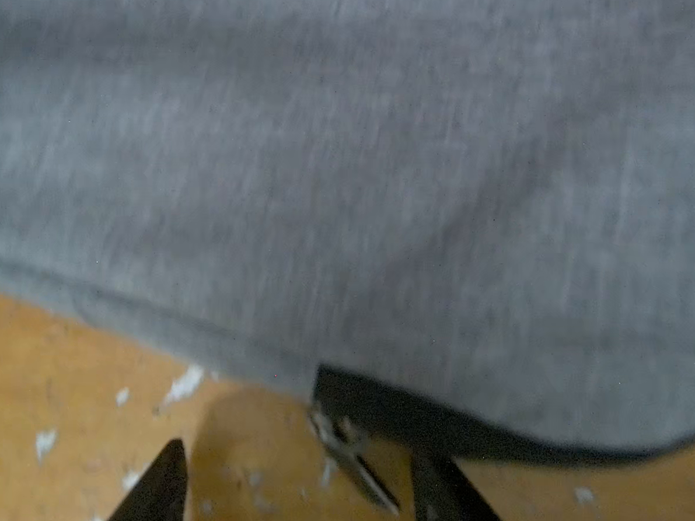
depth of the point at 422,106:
9.4 cm
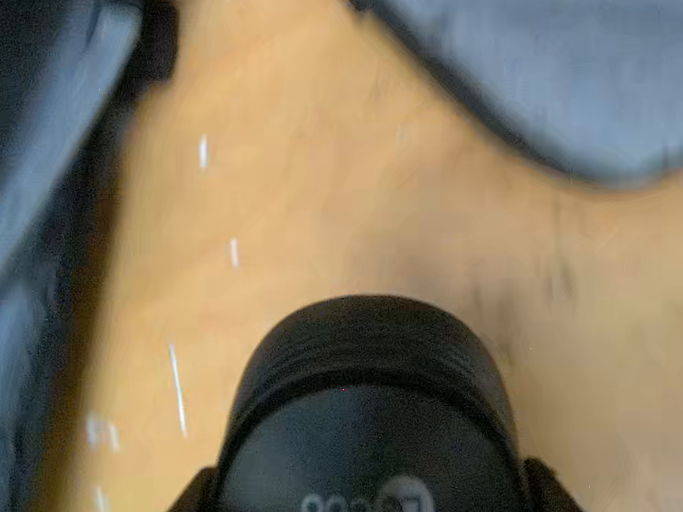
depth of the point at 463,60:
13.4 cm
